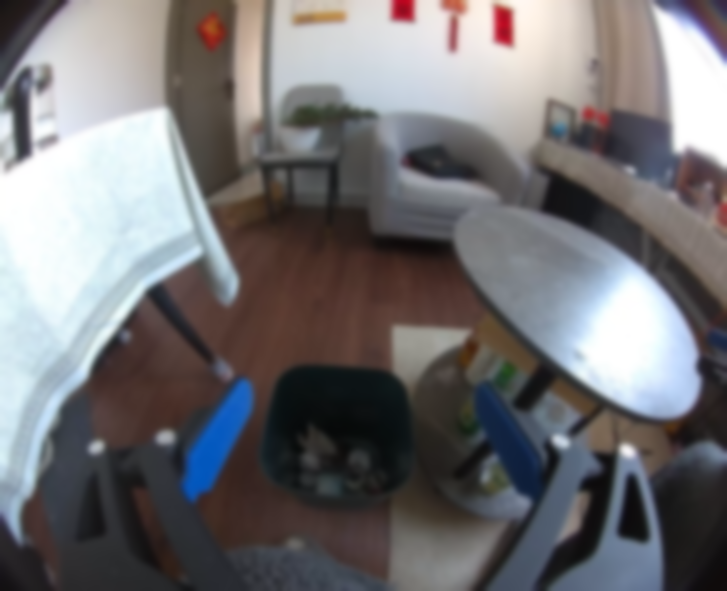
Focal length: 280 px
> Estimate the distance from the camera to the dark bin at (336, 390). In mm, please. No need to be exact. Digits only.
513
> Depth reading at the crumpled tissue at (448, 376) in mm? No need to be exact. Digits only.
637
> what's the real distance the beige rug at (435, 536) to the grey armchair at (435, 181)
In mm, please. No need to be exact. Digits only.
1276
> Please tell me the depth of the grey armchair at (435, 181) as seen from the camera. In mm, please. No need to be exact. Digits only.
1138
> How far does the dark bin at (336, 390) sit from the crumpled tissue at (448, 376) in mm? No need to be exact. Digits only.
286
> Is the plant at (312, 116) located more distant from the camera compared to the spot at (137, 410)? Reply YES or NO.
YES.
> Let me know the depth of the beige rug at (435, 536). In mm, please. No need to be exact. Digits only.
436
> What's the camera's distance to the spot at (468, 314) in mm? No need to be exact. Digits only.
1018
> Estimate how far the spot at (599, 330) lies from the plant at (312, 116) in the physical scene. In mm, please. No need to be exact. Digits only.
1336
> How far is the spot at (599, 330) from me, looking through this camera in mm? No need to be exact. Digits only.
217
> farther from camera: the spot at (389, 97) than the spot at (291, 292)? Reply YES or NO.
YES.
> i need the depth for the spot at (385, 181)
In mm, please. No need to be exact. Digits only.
1074
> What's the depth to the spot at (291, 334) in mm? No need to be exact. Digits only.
911
